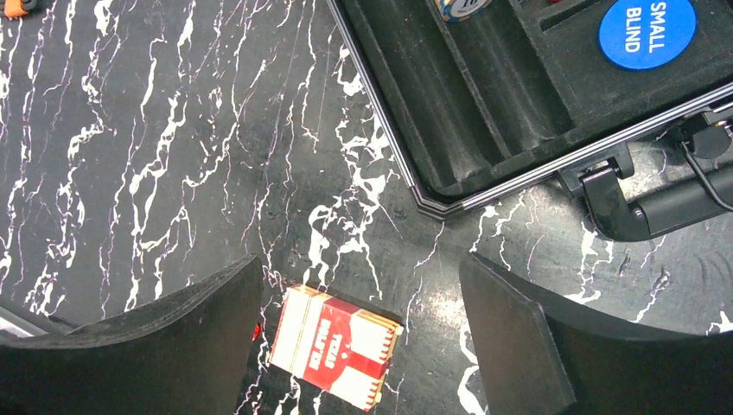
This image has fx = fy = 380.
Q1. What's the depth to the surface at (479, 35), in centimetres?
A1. 25.9 centimetres

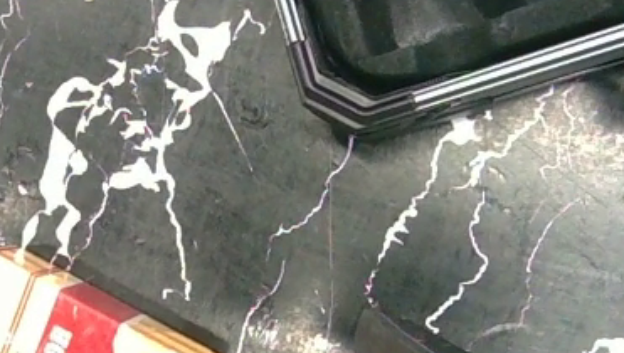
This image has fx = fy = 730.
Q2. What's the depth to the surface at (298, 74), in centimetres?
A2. 19.6 centimetres

